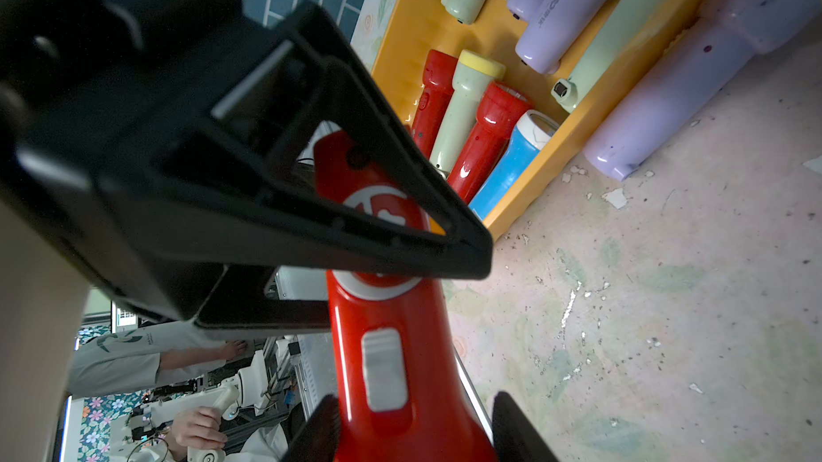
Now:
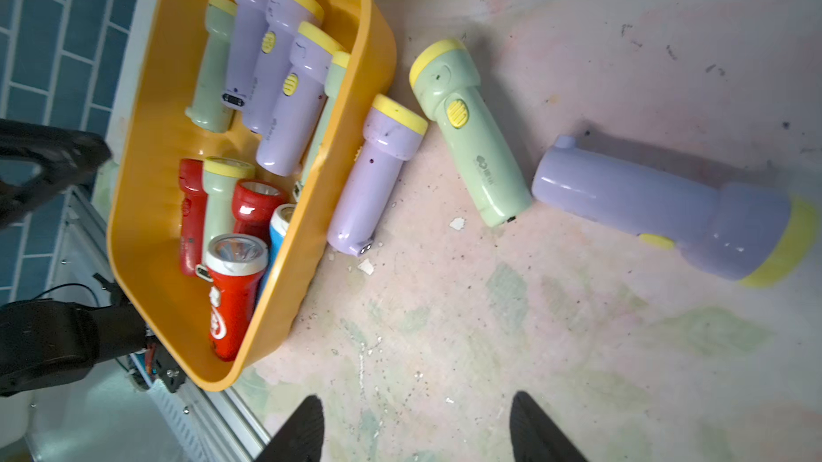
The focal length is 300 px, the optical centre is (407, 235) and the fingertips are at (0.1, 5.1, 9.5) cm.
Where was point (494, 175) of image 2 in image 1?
out of view
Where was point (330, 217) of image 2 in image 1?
[596, 127]
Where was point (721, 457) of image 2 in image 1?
out of view
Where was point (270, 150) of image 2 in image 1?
[537, 38]
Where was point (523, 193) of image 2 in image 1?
out of view
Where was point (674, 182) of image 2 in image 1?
out of view
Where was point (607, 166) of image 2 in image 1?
out of view
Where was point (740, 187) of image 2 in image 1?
out of view
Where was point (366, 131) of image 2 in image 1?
[719, 1]
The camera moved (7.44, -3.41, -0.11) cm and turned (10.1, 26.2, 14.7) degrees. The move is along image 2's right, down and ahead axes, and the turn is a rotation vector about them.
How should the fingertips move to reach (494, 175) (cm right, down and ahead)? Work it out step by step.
Match in image 1: out of view, so can't triangulate
Depth ≈ 19.4 cm
Right of the camera ≈ 5.6 cm
Down from the camera ≈ -3.6 cm
Offset = (right, down, depth) − fingertips = (5.6, -3.6, 19.4) − (0.1, 5.1, 9.5) = (5.5, -8.7, 9.9) cm
Between the fingers? no
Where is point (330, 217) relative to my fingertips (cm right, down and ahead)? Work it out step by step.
Match in image 1: (596, 127)
Lens distortion: small
Corrected for the turn = (596, 127) rotated by (-10.1, -26.2, -14.7) degrees = (415, 174)
Disparity in x = 415 − 330 = 85 px
Pixels from centre = 415 − 407 = 8 px
Depth = (focal length × move right − pixels from centre × move ahead) / disparity = (300 × 7.44 − 8 × (-0.11)) / 85 = (2232 − (-0.88)) / 85 = 2232.88 / 85 = 26.3 cm
Right of the camera ≈ -6.8 cm
Down from the camera ≈ -1.4 cm
Offset = (right, down, depth) − fingertips = (-6.8, -1.4, 26.3) − (0.1, 5.1, 9.5) = (-6.9, -6.5, 16.8) cm
Between the fingers? no
